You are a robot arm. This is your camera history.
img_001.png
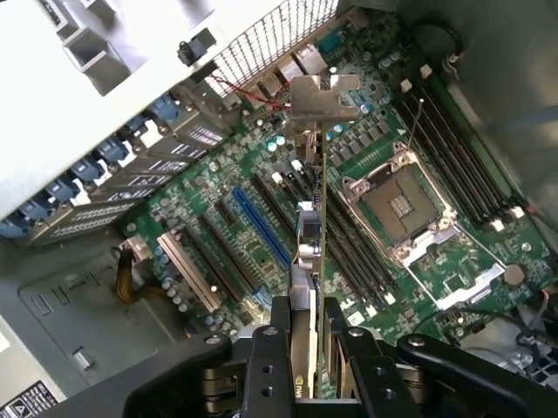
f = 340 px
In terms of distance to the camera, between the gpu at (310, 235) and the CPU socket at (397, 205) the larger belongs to the CPU socket.
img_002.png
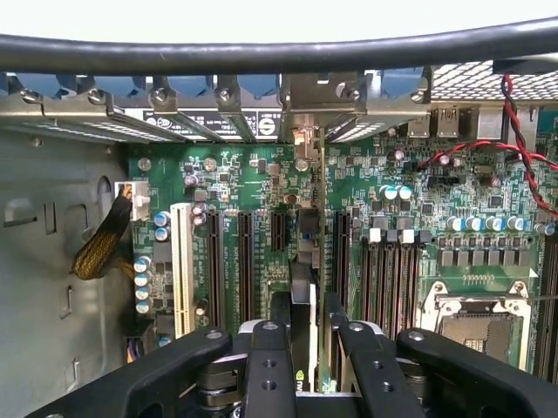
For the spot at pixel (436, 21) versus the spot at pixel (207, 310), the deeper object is the spot at pixel (207, 310).
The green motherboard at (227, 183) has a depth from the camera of 220 mm.
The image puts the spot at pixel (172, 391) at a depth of 88 mm.
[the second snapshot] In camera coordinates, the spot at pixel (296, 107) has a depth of 109 mm.
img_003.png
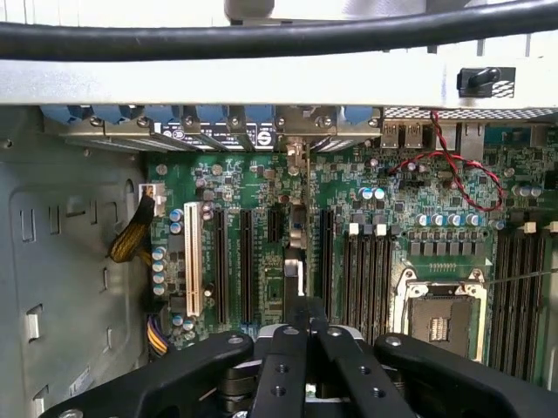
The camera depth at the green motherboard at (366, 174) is 265 mm.
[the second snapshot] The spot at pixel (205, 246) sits 223 mm from the camera.
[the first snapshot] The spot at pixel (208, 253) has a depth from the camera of 323 mm.
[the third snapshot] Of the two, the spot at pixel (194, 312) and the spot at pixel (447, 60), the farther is the spot at pixel (194, 312).
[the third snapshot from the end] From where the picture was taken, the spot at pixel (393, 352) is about 106 mm away.
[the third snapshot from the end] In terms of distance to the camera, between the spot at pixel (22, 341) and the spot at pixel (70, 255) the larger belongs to the spot at pixel (70, 255).
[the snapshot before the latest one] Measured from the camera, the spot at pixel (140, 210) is 207 mm away.
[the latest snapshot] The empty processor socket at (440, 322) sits 277 mm from the camera.
